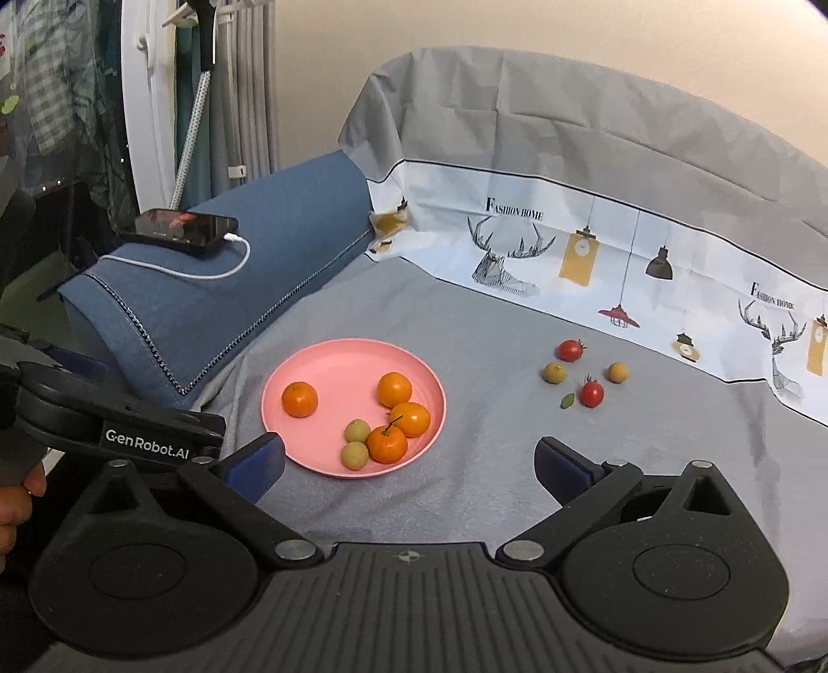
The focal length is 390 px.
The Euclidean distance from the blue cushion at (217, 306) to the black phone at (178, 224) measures 12.3 cm.
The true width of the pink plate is 19.7 cm.
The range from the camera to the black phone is 39.8 cm.
